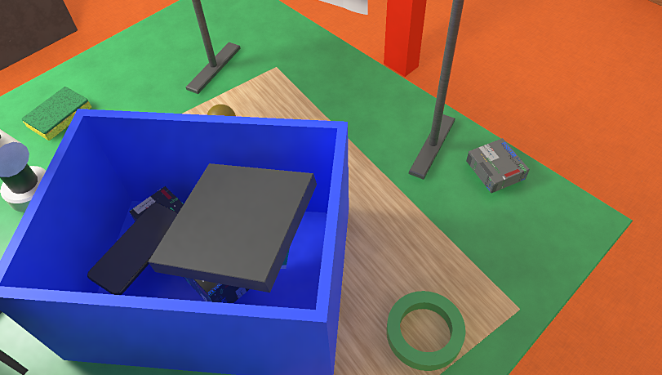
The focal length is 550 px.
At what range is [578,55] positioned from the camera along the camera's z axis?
230.3 cm

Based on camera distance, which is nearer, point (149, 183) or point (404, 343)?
point (404, 343)

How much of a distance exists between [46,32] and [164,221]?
6.567ft

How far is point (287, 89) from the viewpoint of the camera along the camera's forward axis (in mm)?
1133

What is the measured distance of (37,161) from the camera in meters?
1.042

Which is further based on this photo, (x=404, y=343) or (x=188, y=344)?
(x=404, y=343)

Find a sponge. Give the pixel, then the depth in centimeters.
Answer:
(55, 113), 108.2 centimeters

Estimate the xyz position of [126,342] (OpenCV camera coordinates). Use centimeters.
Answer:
(-26.9, 20.4, 71.9)

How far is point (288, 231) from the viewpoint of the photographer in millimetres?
688

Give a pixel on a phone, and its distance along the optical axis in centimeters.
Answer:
[132,250], 81.8 centimeters

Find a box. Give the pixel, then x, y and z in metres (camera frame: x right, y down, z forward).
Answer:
[236,226], at (-0.123, 0.051, 0.707)

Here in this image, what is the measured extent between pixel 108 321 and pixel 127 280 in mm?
131

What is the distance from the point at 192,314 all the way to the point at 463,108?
5.684 feet

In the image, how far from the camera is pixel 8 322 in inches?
33.47

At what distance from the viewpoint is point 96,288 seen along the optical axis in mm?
867

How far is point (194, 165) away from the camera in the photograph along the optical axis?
871mm

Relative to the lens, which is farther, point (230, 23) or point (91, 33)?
point (91, 33)

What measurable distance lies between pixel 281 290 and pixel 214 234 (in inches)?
7.84

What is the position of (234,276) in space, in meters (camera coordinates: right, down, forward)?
(-0.115, 0.106, 0.653)

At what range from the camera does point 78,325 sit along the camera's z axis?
0.682 m
